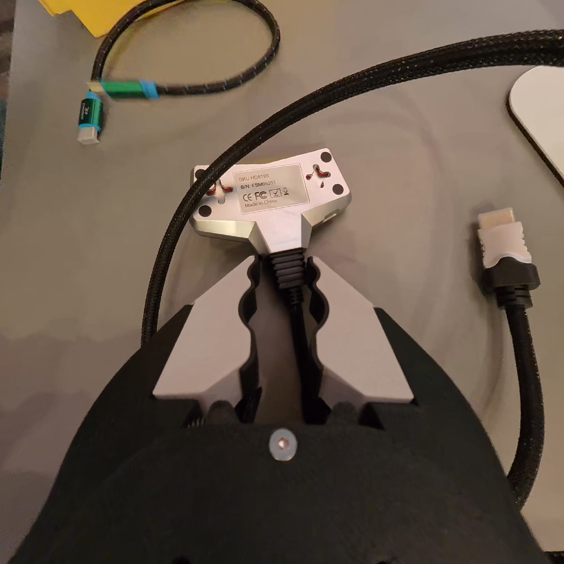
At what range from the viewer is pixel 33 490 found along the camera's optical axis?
0.147m

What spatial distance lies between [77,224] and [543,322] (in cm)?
32.4

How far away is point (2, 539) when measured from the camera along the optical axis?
0.142 meters

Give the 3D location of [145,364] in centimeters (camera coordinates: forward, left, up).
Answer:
(7.0, 4.0, -2.5)

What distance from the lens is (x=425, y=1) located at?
196mm

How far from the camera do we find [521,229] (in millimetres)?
128

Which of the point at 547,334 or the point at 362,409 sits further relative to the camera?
the point at 547,334

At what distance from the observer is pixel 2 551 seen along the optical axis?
140mm

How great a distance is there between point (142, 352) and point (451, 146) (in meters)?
0.216

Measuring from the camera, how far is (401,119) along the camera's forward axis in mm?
173

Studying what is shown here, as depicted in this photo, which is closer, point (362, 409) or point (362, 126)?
point (362, 409)

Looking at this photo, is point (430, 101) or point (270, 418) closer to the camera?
point (270, 418)

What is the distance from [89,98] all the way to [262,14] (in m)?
0.172

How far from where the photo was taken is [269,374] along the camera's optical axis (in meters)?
0.144

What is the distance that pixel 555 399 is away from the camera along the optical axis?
0.396ft

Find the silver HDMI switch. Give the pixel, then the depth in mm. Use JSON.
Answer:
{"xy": [271, 195], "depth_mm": 141}

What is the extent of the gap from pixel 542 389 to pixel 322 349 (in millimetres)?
135

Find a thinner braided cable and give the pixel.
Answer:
[221, 86]

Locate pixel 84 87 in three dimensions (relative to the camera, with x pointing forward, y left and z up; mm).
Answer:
(231, 192, 189)
